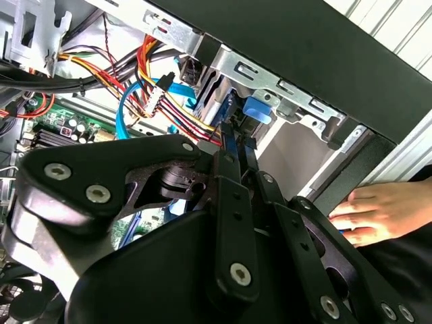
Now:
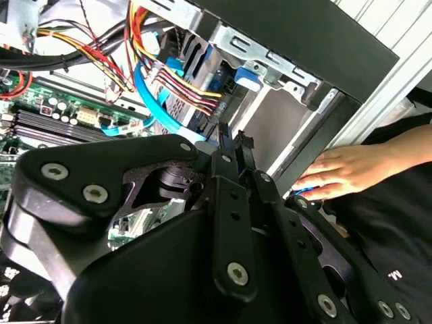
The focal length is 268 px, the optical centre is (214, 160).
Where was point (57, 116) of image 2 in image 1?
[75, 137]
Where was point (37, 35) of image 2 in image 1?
[58, 59]
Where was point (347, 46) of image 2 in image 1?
[376, 76]
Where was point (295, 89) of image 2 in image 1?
[314, 124]
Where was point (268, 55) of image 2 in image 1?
[279, 83]
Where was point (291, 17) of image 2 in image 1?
[306, 42]
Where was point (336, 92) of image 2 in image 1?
[363, 130]
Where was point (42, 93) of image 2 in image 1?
[64, 114]
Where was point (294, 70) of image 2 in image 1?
[311, 102]
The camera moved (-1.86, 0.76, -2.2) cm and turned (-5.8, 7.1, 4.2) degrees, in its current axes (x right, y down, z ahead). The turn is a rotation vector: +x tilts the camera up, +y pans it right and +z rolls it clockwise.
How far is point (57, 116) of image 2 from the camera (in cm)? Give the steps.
Same point in image 1: (75, 137)
Lens distortion: small
Without the rotation = (75, 137) rotated by (5.8, -7.1, -4.2) degrees = (25, 119)
Disparity in x = 25 - 57 = -32 px
Pixels from centre = 25 - 214 = -189 px
Depth = (focal length * move right - pixels from centre * move ahead) / disparity = (268 * (-1.86) - (-189) * (-2.2)) / (-32) = (-498.48 - 415.8) / (-32) = -914.28 / (-32) = 28.6 cm
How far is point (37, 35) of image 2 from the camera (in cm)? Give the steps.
Same point in image 1: (58, 59)
Lens distortion: small
Without the rotation = (58, 59) rotated by (5.8, -7.1, -4.2) degrees = (-8, 31)
Disparity in x = -8 - 37 = -45 px
Pixels from centre = -8 - 214 = -222 px
Depth = (focal length * move right - pixels from centre * move ahead) / disparity = (268 * (-1.86) - (-222) * (-2.2)) / (-45) = (-498.48 - 488.4) / (-45) = -986.88 / (-45) = 21.9 cm
